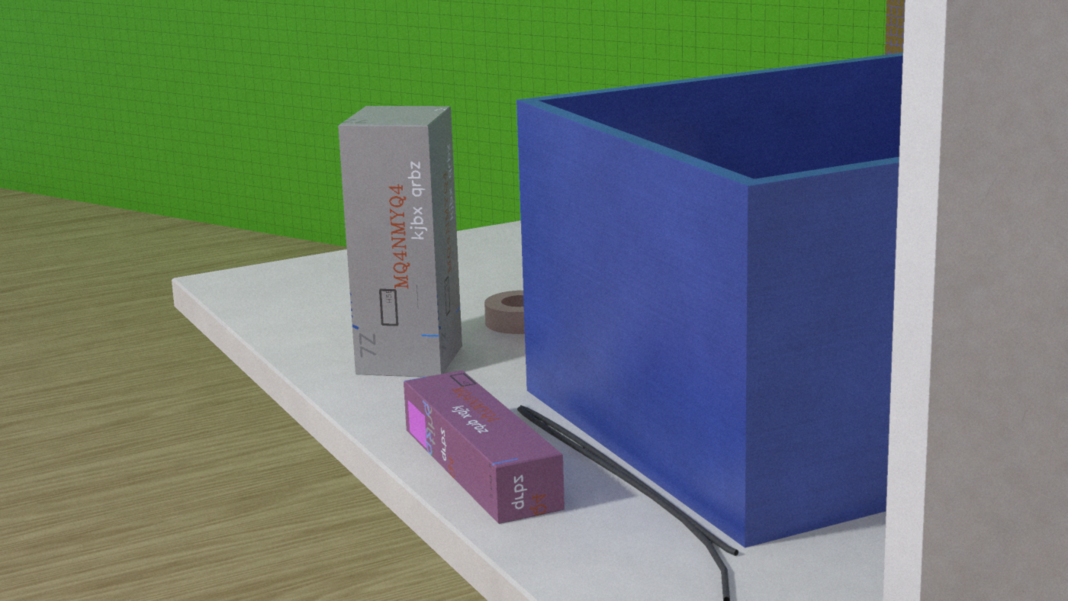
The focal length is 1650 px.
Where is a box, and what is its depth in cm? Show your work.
Position in the image: (484, 446)
Endpoints: (452, 476), (515, 414)
Apparent size = √((515 - 452)² + (476 - 414)²) = 88 px
Actual size ≈ 5.7 cm
Depth = focal length × actual size / apparent size = 1650 × 5.7 / 88 = 106.9 cm
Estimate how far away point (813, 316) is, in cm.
95.3
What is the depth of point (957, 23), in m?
0.53
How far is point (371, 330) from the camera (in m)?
1.26
